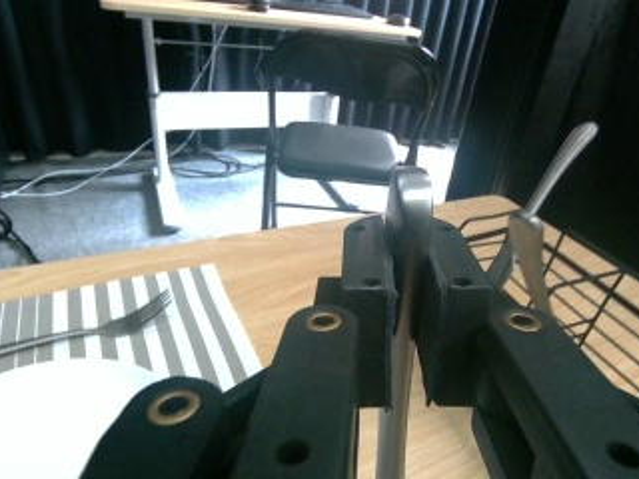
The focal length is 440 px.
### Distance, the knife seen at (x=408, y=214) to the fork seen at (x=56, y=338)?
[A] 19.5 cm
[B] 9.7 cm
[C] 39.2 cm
[C] 39.2 cm

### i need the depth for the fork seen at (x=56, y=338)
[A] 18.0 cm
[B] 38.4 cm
[B] 38.4 cm

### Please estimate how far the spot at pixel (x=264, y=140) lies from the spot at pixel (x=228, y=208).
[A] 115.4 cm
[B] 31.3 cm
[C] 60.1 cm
[C] 60.1 cm

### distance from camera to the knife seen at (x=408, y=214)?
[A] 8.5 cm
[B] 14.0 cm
[A] 8.5 cm

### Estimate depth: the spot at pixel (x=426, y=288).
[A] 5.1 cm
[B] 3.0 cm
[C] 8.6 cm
[C] 8.6 cm

